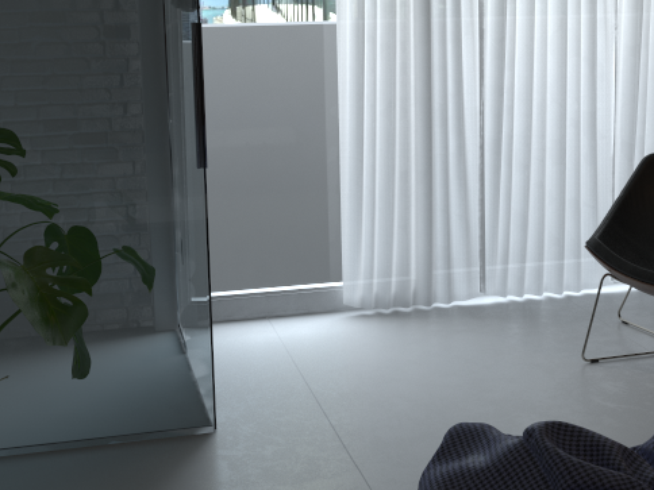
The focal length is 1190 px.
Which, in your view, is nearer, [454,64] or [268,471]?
[268,471]

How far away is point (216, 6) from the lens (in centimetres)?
475

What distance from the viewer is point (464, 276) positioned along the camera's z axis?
200 inches

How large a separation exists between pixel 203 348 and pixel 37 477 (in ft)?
1.98

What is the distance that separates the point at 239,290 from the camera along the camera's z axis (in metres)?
5.02

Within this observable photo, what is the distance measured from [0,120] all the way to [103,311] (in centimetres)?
64

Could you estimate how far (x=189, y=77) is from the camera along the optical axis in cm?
355

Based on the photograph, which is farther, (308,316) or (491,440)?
(308,316)

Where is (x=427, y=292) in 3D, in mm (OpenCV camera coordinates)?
(426, 199, 5040)

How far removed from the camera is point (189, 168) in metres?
3.61

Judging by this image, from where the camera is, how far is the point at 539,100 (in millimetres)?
4995

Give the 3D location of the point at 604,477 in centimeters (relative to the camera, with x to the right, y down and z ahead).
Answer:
(43, 36, 185)

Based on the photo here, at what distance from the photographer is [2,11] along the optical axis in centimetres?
340

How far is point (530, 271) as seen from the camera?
517cm

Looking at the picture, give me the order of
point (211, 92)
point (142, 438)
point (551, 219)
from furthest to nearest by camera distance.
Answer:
point (551, 219)
point (211, 92)
point (142, 438)

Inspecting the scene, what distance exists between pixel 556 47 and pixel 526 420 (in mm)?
1847

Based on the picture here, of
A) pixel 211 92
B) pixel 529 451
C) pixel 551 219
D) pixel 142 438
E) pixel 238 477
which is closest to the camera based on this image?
pixel 529 451

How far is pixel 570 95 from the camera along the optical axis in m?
5.04

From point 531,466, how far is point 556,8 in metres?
3.33

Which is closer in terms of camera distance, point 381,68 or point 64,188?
point 64,188

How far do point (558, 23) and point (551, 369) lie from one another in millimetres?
1537

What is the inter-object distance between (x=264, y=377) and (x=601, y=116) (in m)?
1.91

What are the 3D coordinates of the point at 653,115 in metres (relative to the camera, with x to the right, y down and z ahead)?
(1.43, -0.57, 5.12)
